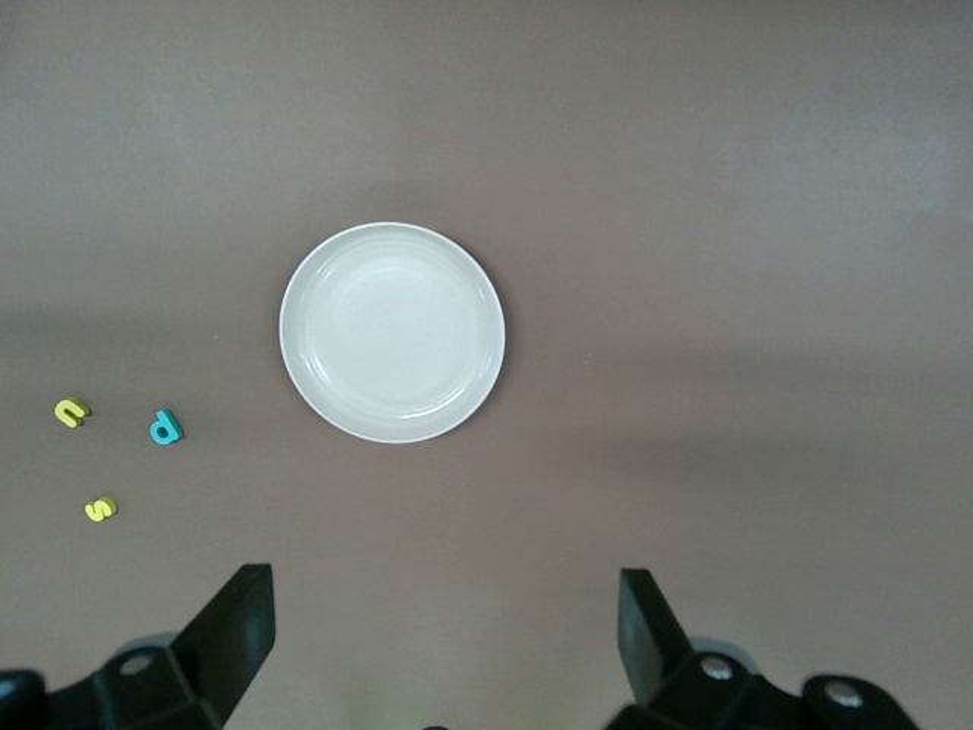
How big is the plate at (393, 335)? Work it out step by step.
Real size ~ 19.9 cm
Edges: (280, 332), (503, 332)
Size in the image = 503 - 280 = 223 px
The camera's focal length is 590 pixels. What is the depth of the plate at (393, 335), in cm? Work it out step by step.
Distance from the camera = focal length * real size / size in the image = 590 * 19.9 / 223 = 52.7 cm
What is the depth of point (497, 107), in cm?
49.7
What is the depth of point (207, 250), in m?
0.53
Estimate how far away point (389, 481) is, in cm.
58.2
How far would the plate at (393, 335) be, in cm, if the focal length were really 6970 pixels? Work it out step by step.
Distance from the camera = focal length * real size / size in the image = 6970 * 19.9 / 223 = 622.0 cm
